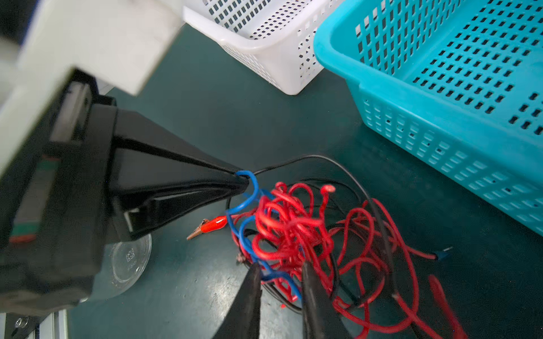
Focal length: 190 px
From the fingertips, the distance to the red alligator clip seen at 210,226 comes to 5.9 inches.
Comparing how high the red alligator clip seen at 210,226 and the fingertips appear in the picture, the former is higher.
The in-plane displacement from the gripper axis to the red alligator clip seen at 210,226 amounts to 3.1 inches left and 2.9 inches down.
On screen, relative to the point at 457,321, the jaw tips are higher.
